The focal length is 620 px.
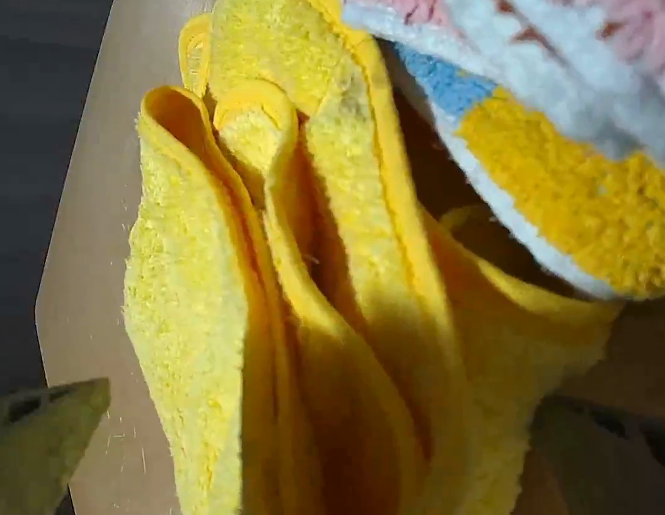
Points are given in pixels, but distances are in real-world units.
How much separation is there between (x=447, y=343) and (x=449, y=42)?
1.86 inches

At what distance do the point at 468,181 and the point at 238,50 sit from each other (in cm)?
7.6

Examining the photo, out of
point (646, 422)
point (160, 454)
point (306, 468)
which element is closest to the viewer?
point (646, 422)

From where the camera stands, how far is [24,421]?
0.280ft

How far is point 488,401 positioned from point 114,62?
345 mm

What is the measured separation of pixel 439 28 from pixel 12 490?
0.306 feet

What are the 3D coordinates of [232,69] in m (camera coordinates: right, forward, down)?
(-0.027, 0.165, -0.052)

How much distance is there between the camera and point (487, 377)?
10.4 centimetres

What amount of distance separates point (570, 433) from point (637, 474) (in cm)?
1.7

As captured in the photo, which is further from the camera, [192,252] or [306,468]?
[192,252]

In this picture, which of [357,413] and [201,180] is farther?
[201,180]

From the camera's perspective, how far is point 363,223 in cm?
11.3

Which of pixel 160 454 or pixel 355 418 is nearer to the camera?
pixel 355 418

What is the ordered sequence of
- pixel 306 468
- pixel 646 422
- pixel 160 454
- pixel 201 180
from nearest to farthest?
1. pixel 646 422
2. pixel 306 468
3. pixel 201 180
4. pixel 160 454

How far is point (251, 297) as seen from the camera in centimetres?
12.4

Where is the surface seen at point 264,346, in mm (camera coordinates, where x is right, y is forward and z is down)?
(-13, 117, 17)

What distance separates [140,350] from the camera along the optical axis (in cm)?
23.5

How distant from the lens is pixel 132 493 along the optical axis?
392mm

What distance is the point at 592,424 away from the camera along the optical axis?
0.091 meters

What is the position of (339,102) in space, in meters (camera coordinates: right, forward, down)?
(0.002, 0.126, -0.032)

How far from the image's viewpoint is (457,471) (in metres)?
0.095

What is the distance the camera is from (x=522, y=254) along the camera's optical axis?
0.108 metres

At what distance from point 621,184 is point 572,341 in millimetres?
30
